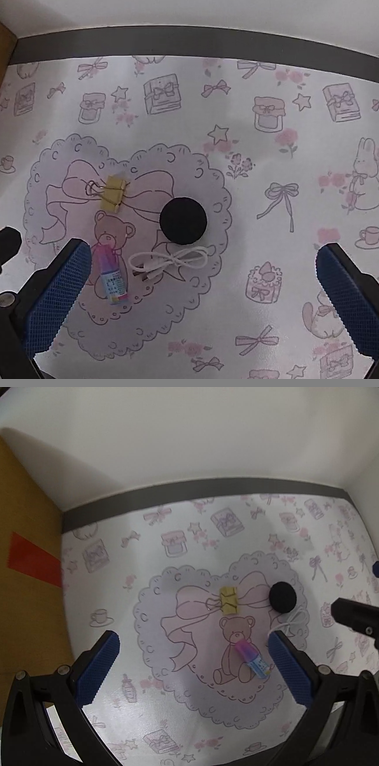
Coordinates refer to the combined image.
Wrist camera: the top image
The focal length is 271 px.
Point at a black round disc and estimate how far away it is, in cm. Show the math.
Pixel: (182, 220)
Edges: (159, 221), (207, 221)
Size in the image = 207 - 159 = 48 px
Physical size ≈ 4.0 cm
Distance from the camera = focal length · physical size / size in the image = 271 · 4.0 / 48 = 22.6 cm
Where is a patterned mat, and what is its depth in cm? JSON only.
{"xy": [333, 160], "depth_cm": 22.5}
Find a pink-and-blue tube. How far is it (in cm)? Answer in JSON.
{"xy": [111, 275], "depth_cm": 20.8}
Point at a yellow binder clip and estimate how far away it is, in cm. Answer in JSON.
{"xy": [113, 192], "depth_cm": 23.4}
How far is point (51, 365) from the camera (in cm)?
20.6
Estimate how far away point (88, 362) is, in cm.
20.5
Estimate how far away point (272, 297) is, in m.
0.206
